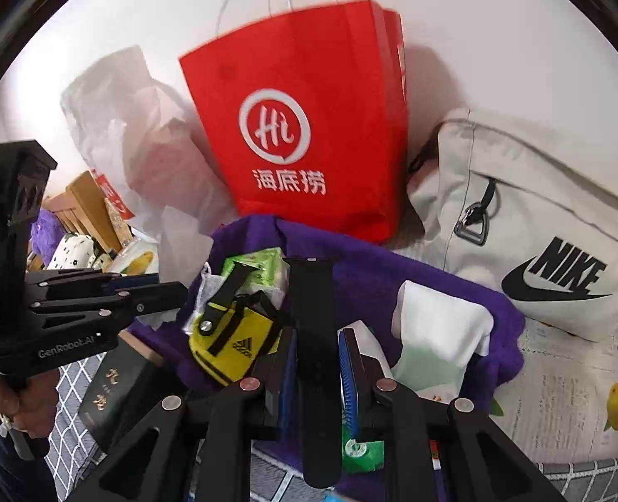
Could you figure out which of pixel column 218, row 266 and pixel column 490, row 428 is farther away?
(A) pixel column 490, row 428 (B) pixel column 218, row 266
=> (B)
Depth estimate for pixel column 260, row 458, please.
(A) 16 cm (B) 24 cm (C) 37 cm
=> (A)
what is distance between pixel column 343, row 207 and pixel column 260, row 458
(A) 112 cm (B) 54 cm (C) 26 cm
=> (C)
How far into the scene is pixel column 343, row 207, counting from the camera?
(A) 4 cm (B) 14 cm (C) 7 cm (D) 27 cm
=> (D)
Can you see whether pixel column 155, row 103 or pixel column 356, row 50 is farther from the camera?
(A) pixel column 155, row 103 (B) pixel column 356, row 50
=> (A)
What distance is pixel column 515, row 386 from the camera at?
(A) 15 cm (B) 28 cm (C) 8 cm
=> (A)
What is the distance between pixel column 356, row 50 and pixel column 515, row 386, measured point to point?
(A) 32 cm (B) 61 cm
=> (A)
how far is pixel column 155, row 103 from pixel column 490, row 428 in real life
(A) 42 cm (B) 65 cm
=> (A)
